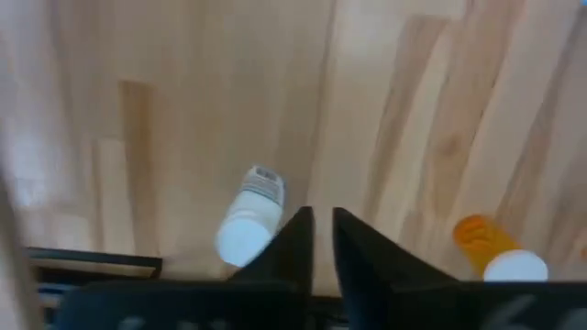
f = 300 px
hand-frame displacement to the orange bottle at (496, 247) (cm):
15.5 to the right; 8.9 down; 10.9 forward
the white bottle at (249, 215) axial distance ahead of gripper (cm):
8.0
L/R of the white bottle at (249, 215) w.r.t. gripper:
left
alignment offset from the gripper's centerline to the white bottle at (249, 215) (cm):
4.1 to the left; 4.3 down
